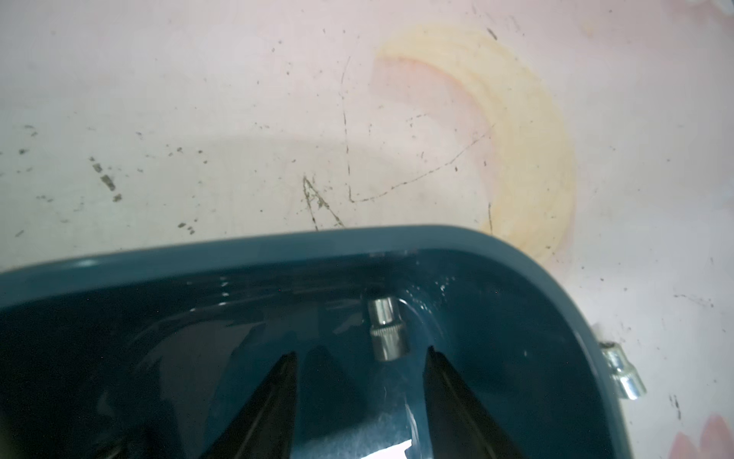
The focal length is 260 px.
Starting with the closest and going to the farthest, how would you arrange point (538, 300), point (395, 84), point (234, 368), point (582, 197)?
point (538, 300) → point (234, 368) → point (395, 84) → point (582, 197)

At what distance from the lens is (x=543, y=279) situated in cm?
6.7

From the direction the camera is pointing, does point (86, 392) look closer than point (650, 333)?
Yes

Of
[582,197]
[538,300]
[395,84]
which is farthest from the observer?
[582,197]

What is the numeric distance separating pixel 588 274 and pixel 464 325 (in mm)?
110

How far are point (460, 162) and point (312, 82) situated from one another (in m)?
0.091

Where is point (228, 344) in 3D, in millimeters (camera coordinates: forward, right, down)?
(103, -53, 45)

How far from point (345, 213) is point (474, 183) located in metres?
0.078

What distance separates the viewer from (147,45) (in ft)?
0.383

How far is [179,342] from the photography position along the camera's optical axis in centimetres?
9.8

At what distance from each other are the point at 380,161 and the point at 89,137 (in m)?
0.126

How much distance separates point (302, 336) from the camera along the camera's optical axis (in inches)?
4.33

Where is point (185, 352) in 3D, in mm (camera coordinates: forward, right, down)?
(99, -68, 46)

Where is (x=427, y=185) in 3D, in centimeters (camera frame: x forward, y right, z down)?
(14.0, 3.6, -2.0)

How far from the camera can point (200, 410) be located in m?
0.097

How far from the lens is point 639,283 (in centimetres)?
16.8

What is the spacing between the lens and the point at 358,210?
0.129 meters

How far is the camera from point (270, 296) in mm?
109

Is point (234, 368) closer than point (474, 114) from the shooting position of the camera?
Yes

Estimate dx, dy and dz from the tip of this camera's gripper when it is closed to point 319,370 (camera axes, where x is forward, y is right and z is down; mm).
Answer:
(14, -18, 8)

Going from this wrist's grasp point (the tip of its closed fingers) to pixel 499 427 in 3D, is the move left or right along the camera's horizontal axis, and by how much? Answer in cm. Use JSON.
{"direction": "right", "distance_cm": 3.3}

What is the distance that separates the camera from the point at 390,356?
0.362ft

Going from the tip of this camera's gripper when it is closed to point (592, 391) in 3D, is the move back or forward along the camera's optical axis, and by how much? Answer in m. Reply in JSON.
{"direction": "back", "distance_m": 0.028}

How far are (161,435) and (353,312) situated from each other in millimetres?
80

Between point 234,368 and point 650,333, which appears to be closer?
point 234,368

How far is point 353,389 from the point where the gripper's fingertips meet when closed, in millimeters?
24

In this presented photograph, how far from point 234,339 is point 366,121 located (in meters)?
0.114
